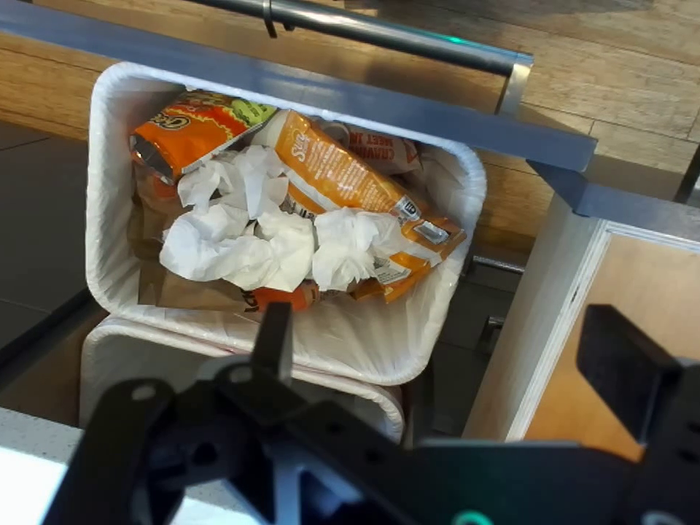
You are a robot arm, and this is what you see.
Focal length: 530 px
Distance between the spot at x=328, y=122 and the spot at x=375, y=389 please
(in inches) 11.3 inches
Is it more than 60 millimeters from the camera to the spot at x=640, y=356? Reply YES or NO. YES
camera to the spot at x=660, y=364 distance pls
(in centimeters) 12.7 centimeters
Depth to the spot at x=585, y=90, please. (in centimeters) 110.9 centimeters
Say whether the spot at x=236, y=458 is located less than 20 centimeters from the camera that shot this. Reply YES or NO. YES
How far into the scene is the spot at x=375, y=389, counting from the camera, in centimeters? 58.2 centimeters
